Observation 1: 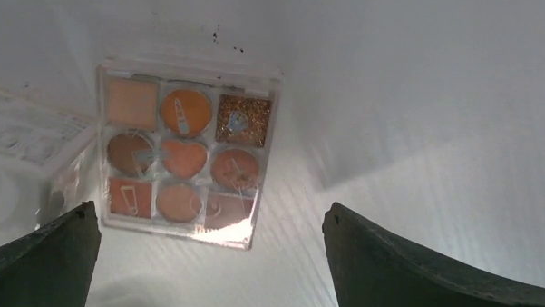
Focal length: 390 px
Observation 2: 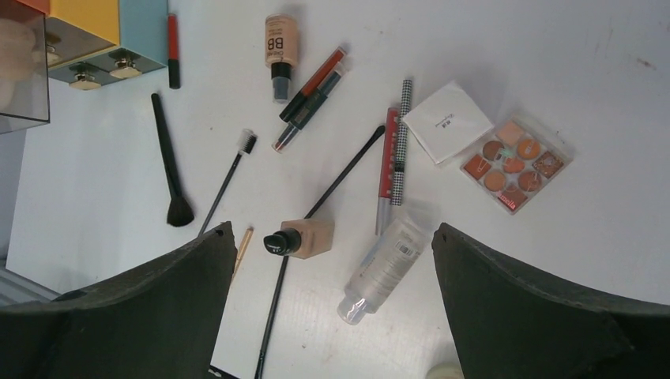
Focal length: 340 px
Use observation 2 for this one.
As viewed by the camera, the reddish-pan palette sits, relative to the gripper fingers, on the right.
